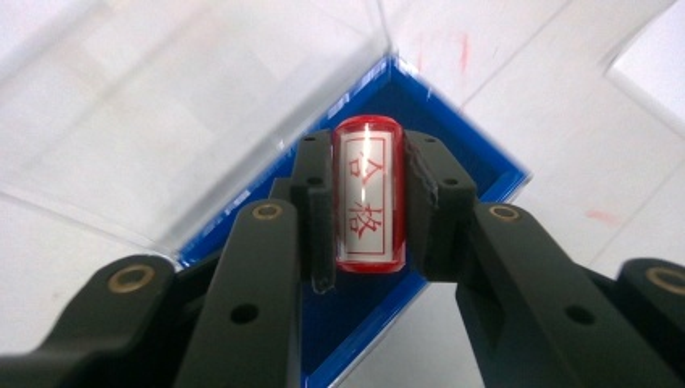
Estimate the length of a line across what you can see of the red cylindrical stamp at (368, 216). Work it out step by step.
True size ≈ 4.5 cm
Edge pixels: (367, 115), (370, 272)
Apparent size = √((370 - 367)² + (272 - 115)²) = 157 px
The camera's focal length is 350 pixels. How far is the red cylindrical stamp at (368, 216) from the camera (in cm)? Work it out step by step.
Distance = focal length × true size / apparent size = 350 × 4.5 / 157 = 10.0 cm
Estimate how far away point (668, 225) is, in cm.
16.0
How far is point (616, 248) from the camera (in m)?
0.16
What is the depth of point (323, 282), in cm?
9.0
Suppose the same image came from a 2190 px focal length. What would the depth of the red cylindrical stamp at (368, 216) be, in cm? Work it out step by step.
Distance = focal length × true size / apparent size = 2190 × 4.5 / 157 = 62.8 cm
